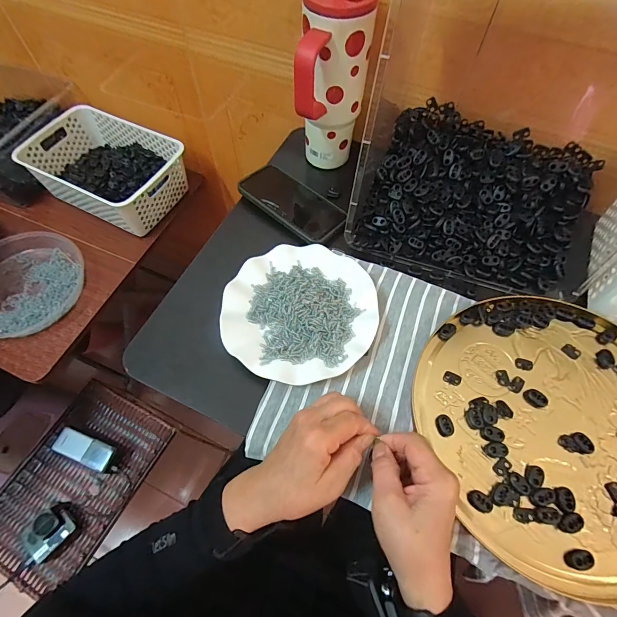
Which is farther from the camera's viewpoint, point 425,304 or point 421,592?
point 425,304

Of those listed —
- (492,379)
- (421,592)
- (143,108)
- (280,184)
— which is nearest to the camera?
(421,592)

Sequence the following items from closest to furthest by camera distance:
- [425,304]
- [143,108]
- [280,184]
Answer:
[425,304] → [280,184] → [143,108]

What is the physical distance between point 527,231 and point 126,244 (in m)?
0.737

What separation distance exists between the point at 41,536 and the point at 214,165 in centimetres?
83.5

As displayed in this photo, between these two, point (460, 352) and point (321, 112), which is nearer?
point (460, 352)

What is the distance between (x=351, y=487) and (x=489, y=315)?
0.264m

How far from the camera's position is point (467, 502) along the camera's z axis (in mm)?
345

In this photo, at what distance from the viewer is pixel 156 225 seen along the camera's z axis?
78.0 centimetres

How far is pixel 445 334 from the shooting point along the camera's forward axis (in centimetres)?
43.1

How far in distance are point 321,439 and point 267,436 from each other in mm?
102

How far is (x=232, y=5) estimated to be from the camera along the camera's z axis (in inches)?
20.52

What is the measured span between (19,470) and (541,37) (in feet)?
3.745

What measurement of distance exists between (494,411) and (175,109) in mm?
801

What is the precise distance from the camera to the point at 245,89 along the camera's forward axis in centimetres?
63.5

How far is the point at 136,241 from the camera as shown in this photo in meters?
0.764

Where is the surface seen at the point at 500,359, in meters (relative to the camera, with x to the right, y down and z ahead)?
(0.224, 0.060, 0.418)

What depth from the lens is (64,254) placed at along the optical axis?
740 millimetres

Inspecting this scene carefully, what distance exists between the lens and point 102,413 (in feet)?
2.602

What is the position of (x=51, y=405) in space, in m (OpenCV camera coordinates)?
(-0.775, 0.293, 1.042)

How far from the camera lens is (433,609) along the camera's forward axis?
25.8 centimetres

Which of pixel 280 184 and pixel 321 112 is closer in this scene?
pixel 321 112

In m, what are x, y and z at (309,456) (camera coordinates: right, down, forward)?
(0.001, 0.123, 0.291)
